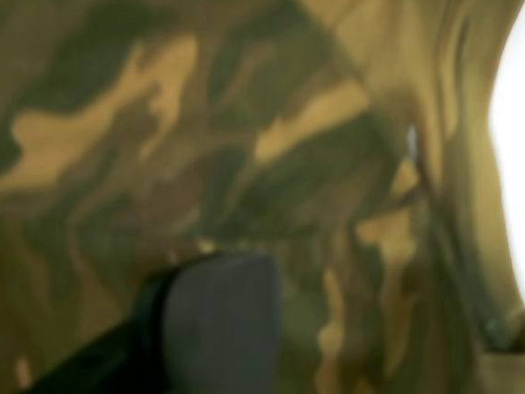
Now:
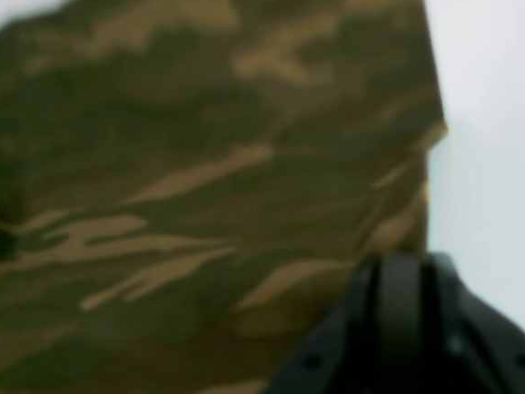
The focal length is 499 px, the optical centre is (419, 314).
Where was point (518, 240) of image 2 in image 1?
out of view
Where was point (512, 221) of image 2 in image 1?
out of view
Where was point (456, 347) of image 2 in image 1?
on the gripper
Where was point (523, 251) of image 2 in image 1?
out of view
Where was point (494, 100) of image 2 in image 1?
out of view
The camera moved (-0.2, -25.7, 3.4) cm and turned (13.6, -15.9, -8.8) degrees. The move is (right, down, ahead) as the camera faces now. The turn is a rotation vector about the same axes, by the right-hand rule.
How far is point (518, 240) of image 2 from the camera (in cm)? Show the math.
Same point in image 1: out of view, so can't triangulate
Depth ≈ 17.7 cm
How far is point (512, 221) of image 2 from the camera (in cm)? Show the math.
Same point in image 1: out of view, so can't triangulate
Depth ≈ 17.7 cm
